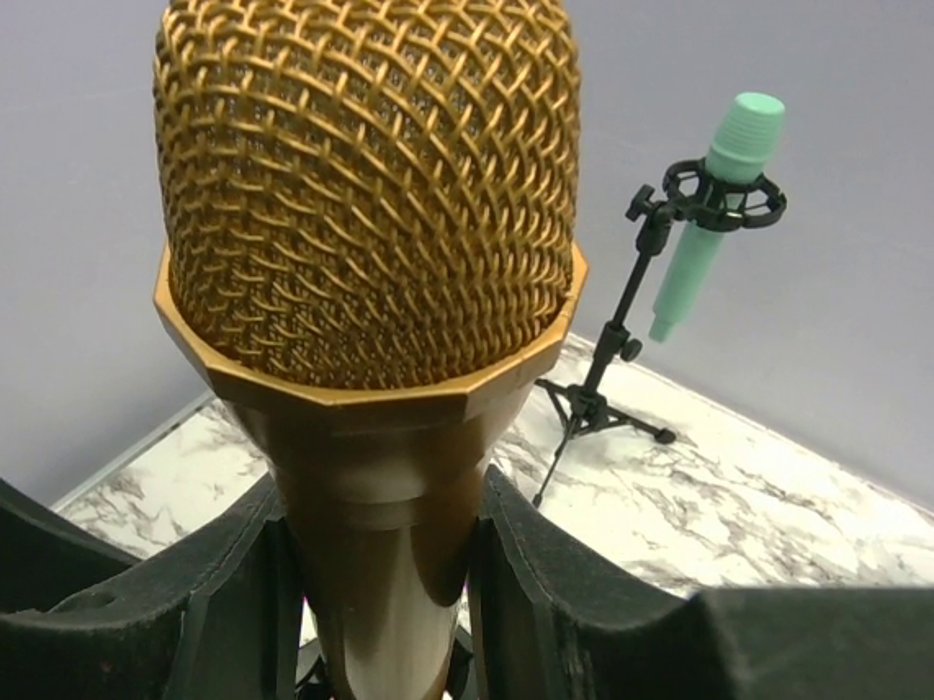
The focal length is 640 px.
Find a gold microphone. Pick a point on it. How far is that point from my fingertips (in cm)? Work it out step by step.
Where the fingertips would meet: at (388, 481), depth: about 14.9 cm
Gold microphone: at (372, 270), depth: about 6.3 cm
Forward = object depth - fingertip depth = 6.3 - 14.9 = -8.6 cm
Right of the fingertips: about 0.2 cm
Down from the fingertips: about -3.2 cm
Distance = sqrt(forward^2 + right^2 + down^2) = sqrt((-8.6)^2 + 0.2^2 + (-3.2)^2) = 9.2 cm
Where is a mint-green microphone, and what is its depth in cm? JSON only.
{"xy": [749, 130], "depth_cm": 47.2}
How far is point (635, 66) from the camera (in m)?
0.595
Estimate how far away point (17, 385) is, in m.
0.517
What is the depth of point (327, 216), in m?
0.061
